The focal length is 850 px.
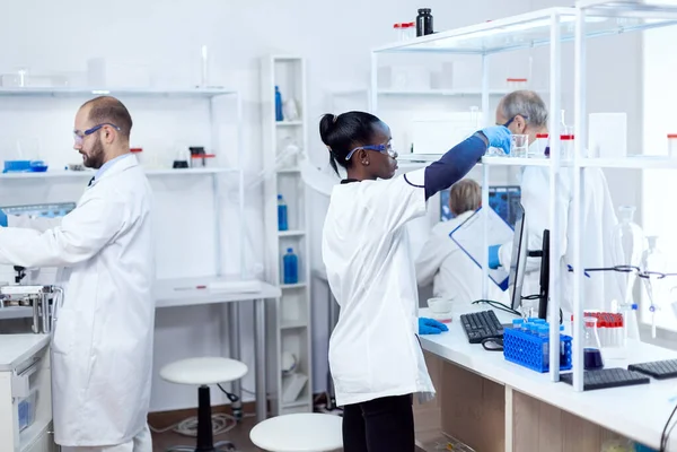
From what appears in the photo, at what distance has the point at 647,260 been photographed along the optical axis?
7.97 feet

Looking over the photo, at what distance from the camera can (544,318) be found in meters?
2.57

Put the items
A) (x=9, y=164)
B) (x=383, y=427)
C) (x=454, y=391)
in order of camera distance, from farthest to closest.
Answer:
1. (x=9, y=164)
2. (x=454, y=391)
3. (x=383, y=427)

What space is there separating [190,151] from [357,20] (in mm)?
1238

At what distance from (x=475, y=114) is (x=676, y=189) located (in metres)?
2.15

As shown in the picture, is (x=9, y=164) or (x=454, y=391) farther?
(x=9, y=164)

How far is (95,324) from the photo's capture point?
3.04 m

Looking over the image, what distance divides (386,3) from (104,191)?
242 centimetres

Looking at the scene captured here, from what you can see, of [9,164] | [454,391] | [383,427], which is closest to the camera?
[383,427]

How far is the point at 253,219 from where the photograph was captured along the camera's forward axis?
465 cm

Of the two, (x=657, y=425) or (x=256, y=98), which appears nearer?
(x=657, y=425)

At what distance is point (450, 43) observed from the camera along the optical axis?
114 inches

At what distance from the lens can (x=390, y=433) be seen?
2.38m

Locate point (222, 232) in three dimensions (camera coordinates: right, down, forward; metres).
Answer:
(-0.62, 0.03, 4.61)

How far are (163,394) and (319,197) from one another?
137 cm

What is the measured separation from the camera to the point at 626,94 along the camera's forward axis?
4734 mm

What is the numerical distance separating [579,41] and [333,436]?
1344 millimetres

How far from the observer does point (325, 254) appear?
2559 mm

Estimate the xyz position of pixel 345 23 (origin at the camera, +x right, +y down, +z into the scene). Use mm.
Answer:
(41, -1135, 4789)

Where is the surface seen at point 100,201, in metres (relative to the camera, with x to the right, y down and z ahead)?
(-0.84, -0.09, 3.04)

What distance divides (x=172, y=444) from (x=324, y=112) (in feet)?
6.36

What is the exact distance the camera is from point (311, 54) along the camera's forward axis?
186 inches
